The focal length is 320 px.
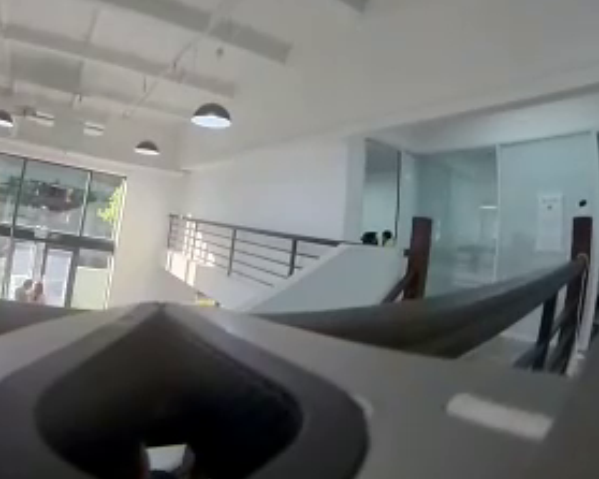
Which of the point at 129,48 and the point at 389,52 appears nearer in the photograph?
the point at 389,52

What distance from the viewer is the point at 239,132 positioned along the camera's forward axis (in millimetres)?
4187

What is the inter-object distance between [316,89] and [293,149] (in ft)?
2.336

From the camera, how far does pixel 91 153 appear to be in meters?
4.320

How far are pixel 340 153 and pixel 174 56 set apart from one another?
2.263 meters

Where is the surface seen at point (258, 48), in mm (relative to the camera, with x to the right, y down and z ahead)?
(-317, -2039, 3161)

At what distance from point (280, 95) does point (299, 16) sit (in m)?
0.993

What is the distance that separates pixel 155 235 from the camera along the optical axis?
5.290m

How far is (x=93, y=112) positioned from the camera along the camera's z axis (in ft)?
13.823

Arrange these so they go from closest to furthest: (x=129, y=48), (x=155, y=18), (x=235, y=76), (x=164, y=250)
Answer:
(x=155, y=18), (x=129, y=48), (x=235, y=76), (x=164, y=250)

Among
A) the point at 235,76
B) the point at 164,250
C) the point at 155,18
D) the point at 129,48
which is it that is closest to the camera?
the point at 155,18

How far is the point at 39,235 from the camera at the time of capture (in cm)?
410.9

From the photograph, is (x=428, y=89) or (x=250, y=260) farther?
(x=250, y=260)

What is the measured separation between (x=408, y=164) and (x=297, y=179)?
1398 millimetres

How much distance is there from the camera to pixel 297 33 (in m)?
3.106

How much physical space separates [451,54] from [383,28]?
0.694m

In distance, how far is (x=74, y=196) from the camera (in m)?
4.365

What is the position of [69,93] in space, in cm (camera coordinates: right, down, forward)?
(-318.4, -202.9, 349.6)

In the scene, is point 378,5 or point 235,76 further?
point 235,76

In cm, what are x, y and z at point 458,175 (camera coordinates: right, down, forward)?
(184.1, -64.7, 386.3)

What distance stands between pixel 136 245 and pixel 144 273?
0.528 meters

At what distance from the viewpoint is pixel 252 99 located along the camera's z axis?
399.0cm

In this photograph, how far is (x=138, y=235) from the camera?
508.2 centimetres
